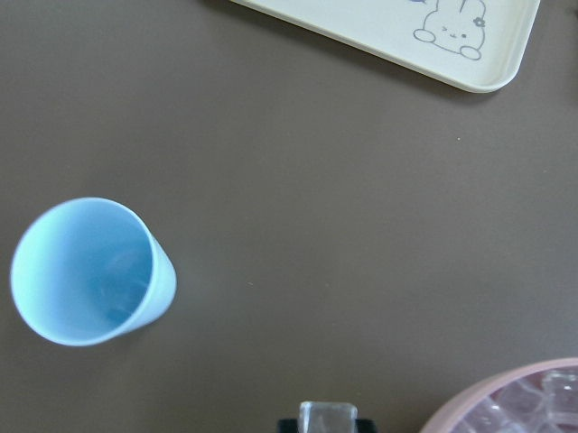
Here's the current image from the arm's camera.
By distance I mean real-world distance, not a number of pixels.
| line length the spot at pixel (490, 312) to the spot at pixel (41, 168) | 353mm. |
| camera depth of the spot at pixel (498, 61) | 351mm. |
| the spot at pixel (251, 247) z-depth | 308mm. |
